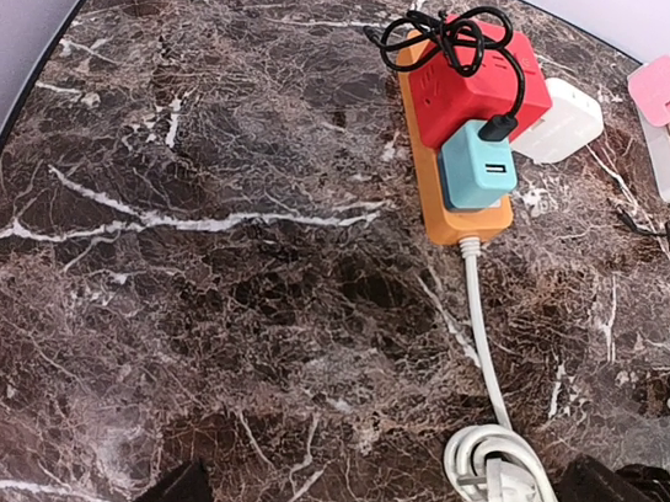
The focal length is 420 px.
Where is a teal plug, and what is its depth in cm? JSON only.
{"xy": [476, 166], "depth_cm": 20.7}
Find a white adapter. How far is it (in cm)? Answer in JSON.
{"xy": [572, 123], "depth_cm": 24.5}
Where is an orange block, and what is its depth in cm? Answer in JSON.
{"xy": [446, 227], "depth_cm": 25.0}
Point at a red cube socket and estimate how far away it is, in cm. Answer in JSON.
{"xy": [449, 99], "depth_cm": 21.3}
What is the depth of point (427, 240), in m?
0.273
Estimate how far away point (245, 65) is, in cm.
27.0
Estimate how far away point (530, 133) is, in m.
0.264
